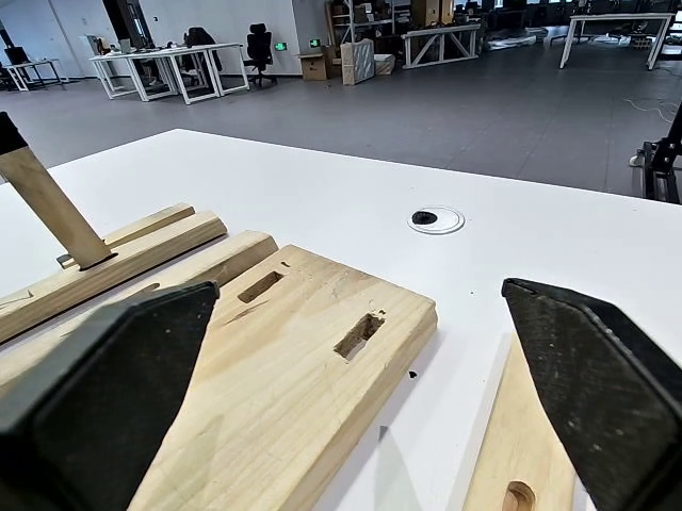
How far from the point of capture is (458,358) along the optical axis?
0.20 metres

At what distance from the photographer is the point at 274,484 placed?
0.13 meters

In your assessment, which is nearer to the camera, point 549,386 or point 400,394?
point 549,386

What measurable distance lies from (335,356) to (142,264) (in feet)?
0.76

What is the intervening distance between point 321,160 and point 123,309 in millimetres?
481

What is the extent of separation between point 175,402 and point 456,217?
31.1cm

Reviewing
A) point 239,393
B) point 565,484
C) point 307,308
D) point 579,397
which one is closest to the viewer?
point 579,397

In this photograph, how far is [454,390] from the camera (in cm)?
18.5

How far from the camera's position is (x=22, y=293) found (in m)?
0.26

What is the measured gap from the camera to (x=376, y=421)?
0.573 ft

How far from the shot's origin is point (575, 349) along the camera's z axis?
0.07 metres

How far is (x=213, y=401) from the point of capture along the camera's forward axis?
16.4 cm

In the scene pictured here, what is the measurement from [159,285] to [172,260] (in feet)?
0.24

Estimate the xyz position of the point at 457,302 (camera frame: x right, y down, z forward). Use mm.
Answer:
(77, 23, 239)

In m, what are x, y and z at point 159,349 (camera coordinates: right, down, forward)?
(-0.042, 0.017, 0.070)

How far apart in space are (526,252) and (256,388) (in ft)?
0.79

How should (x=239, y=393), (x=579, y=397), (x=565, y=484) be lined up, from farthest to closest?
(x=239, y=393)
(x=565, y=484)
(x=579, y=397)

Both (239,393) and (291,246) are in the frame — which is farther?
(291,246)

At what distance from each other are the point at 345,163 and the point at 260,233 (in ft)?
0.77

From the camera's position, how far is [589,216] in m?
0.31

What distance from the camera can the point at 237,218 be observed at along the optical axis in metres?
0.38

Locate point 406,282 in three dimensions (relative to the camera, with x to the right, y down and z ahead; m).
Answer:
(0.044, 0.009, 0.263)

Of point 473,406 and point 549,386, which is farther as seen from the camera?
point 473,406
